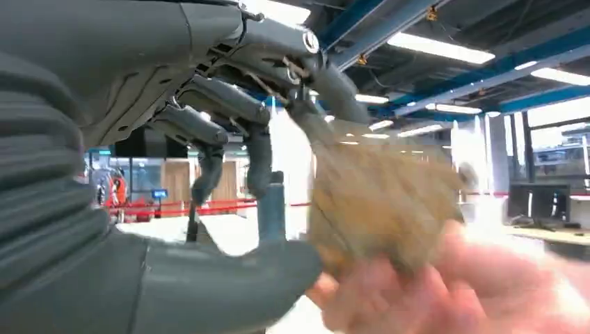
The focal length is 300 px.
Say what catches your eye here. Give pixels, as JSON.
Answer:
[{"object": "card", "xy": [376, 202]}]

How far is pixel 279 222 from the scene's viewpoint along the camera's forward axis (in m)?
0.71

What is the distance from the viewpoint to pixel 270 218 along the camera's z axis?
70.9cm
